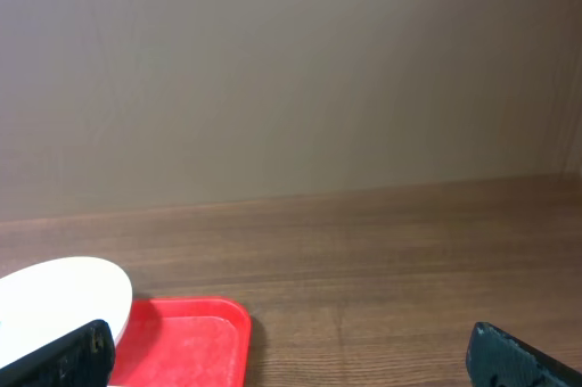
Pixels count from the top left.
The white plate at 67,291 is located 387 mm from the end effector's fingertips.
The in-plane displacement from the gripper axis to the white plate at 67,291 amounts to 241 mm to the left and 179 mm down.
